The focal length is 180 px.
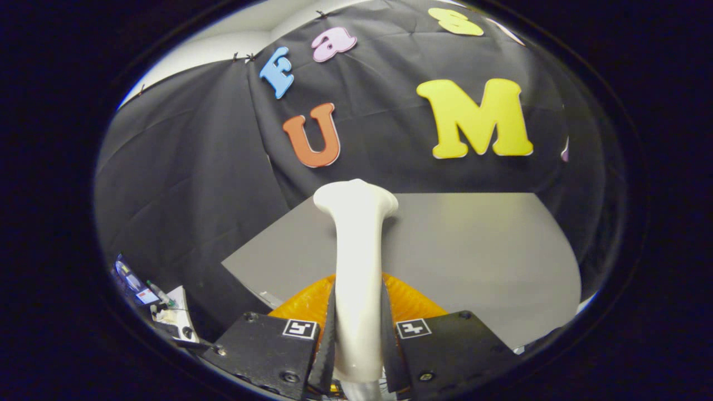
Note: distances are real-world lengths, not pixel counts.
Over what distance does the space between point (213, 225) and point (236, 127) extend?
577 mm

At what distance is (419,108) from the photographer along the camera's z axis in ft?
1.639

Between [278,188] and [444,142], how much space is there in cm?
88.5

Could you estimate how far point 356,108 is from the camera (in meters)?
0.591

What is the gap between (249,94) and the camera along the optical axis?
690mm

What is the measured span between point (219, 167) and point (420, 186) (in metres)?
0.917

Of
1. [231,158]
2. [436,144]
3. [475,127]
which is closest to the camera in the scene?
[475,127]

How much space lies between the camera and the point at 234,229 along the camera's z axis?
0.724m

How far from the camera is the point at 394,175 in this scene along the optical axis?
0.679m

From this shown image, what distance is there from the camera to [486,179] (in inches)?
20.23

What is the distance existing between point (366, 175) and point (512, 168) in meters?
0.578

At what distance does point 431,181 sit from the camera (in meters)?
0.626

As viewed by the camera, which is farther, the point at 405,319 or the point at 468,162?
the point at 468,162

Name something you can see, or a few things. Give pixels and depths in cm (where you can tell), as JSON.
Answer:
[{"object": "white garment steamer", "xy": [357, 245]}, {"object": "orange garment", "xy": [409, 301], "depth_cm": 9.4}, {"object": "grey desk", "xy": [478, 250]}]

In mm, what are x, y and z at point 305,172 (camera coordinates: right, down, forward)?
(-279, -174, 855)

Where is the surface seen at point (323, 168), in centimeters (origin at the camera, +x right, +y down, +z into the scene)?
(-17.3, -18.3, 79.9)

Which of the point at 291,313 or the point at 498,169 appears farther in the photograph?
the point at 498,169

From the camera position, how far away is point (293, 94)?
2.143 feet
